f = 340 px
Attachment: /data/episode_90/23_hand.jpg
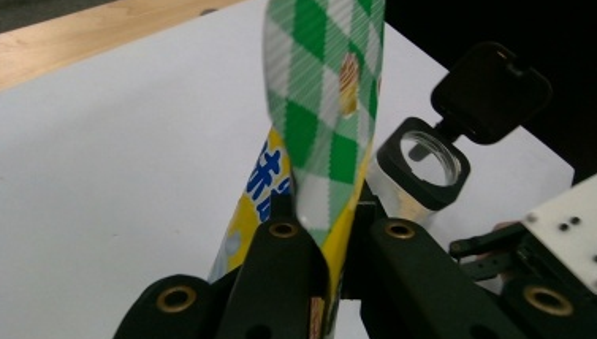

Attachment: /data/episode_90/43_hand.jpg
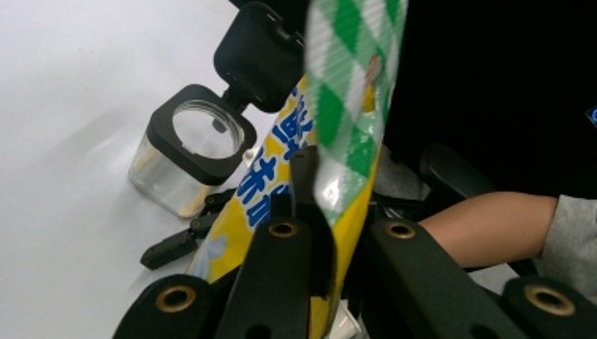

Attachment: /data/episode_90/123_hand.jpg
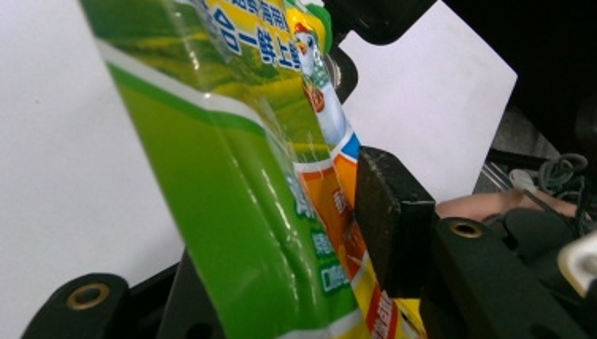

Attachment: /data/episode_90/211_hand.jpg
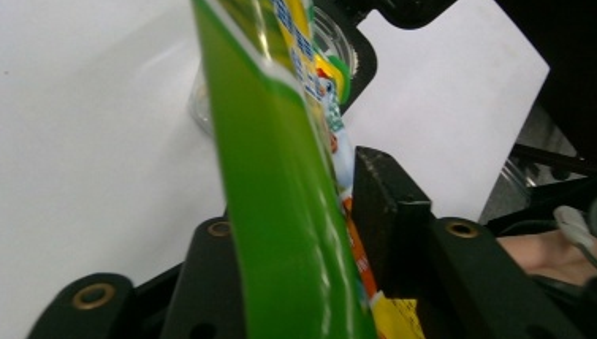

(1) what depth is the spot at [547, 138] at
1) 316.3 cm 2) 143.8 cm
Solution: 2)
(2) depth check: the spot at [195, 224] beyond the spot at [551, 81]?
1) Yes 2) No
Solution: 2)
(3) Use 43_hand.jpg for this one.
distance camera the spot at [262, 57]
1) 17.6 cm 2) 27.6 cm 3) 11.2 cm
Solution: 2)
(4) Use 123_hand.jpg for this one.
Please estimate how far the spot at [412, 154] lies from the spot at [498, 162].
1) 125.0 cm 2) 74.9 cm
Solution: 1)
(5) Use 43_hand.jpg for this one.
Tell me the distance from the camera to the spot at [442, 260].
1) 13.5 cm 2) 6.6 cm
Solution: 2)
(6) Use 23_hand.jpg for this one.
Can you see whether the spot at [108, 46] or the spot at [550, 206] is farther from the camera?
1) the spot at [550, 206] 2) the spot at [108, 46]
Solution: 2)
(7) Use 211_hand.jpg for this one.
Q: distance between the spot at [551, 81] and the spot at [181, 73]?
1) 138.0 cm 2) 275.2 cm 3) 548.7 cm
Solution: 1)
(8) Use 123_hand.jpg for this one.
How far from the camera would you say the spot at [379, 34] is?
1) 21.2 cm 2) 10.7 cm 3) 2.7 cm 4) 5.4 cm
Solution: 1)
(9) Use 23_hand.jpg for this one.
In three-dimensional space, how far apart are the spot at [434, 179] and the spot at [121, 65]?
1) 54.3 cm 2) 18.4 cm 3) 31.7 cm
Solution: 3)
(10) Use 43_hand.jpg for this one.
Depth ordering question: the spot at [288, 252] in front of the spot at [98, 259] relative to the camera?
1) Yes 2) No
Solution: 1)
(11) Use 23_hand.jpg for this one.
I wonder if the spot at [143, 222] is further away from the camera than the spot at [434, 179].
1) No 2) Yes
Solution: 1)
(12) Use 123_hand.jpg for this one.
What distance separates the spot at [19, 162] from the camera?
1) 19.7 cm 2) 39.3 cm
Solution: 1)
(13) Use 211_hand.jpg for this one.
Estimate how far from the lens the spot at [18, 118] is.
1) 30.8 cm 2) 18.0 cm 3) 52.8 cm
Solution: 2)
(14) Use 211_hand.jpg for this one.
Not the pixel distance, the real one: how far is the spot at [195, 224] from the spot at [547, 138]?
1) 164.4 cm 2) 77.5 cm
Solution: 1)
